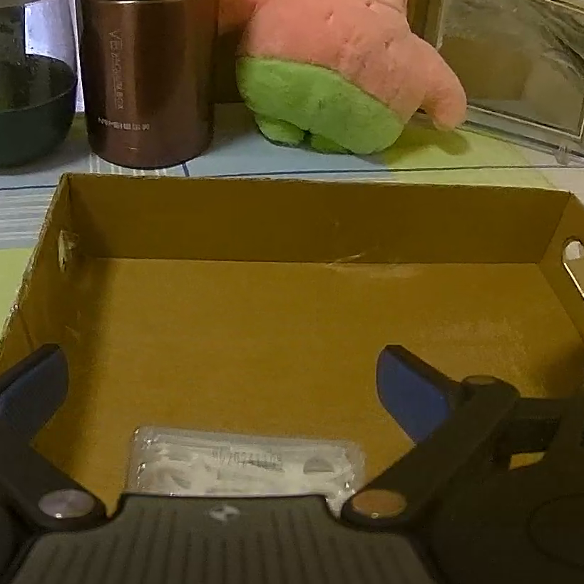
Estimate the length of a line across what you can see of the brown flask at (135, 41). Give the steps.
Physical size ≈ 10.4 cm
Edge pixels: (78, 41), (214, 41)
Apparent size = 214 - 78 = 136 px
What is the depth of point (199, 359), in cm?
27.0
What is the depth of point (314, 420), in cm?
24.4
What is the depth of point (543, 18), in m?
0.449
